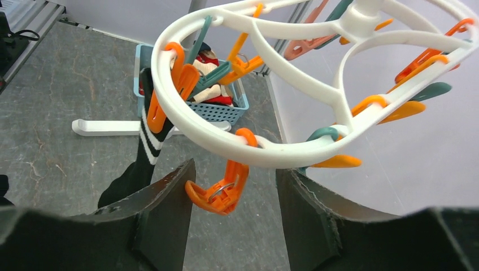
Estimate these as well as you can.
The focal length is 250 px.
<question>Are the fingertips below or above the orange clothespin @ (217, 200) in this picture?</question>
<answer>Above.</answer>
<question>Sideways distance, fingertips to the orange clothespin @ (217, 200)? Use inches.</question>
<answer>0.4 in left.</answer>
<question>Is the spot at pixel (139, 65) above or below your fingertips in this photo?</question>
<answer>Above.</answer>
